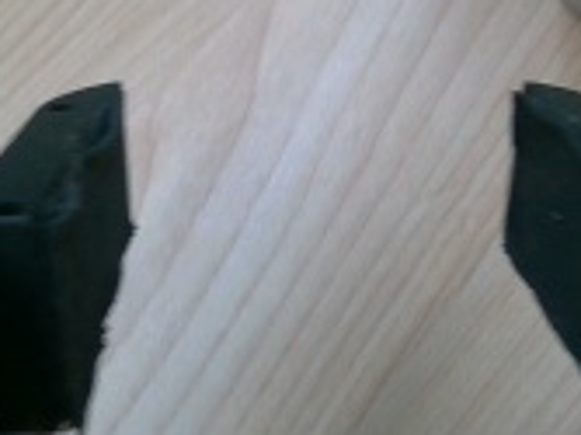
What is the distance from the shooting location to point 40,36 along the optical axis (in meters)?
0.198

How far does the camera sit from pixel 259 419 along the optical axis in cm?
15.4

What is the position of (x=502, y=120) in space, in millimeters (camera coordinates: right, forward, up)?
(47, 168, 22)

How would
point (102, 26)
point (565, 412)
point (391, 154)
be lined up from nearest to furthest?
point (565, 412), point (391, 154), point (102, 26)

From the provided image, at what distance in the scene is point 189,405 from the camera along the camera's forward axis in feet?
0.515

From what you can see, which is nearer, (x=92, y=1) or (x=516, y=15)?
(x=516, y=15)

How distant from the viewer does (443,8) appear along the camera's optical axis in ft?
0.592

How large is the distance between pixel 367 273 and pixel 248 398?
0.116 feet

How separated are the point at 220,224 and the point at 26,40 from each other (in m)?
0.079

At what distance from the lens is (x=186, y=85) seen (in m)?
0.185

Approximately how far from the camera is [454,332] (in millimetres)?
154

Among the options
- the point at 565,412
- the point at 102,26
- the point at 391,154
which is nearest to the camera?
the point at 565,412

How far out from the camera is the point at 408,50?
0.584ft

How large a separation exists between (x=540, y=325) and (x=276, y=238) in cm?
5.7

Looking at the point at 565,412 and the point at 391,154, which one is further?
the point at 391,154

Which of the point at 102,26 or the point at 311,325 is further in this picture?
the point at 102,26

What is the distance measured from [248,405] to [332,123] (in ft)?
0.214

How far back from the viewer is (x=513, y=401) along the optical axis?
0.484 ft

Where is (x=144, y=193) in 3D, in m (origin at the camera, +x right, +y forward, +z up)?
(-0.034, 0.176, 0.006)

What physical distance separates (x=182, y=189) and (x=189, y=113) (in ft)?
0.066

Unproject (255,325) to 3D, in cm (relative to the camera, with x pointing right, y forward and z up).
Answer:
(-0.7, 16.1, -2.2)

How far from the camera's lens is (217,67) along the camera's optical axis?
0.185 metres

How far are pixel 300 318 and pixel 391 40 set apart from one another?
7.0cm
